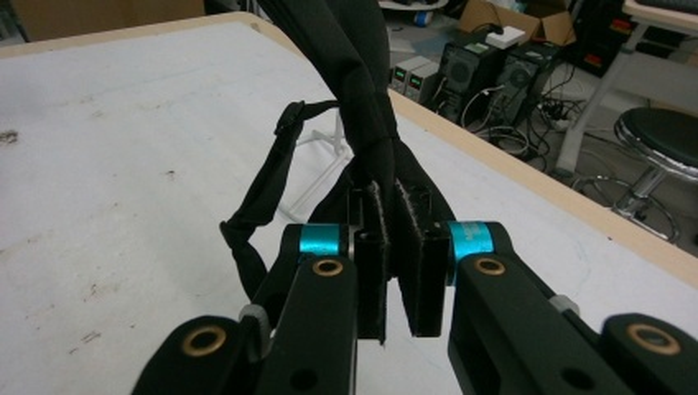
Estimate the distance from the camera to the strap @ [362, 99]. Tell me briefly.
About 96 mm.
How much farther away does the spot at [595, 117] sit than the spot at [486, 84]? Tell me briefly.
The gap is 278 mm.
Can you tell how far the spot at [430, 379] is from the camera? Tell me briefly.
Its depth is about 206 mm.
depth from camera for the spot at [553, 132]
Tell me briefly.
It's roughly 1707 mm from the lens.
